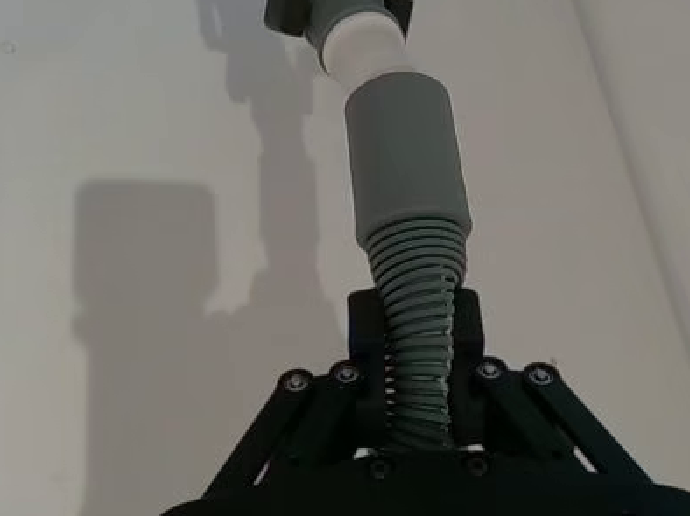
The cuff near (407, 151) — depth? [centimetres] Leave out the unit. 17.3
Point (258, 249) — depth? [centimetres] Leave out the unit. 30.1
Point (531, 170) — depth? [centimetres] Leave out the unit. 40.4
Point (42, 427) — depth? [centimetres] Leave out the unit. 23.8
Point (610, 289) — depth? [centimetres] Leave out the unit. 40.1
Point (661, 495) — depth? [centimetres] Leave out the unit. 11.2
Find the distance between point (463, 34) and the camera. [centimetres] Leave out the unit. 41.6
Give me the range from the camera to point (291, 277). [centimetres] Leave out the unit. 30.4
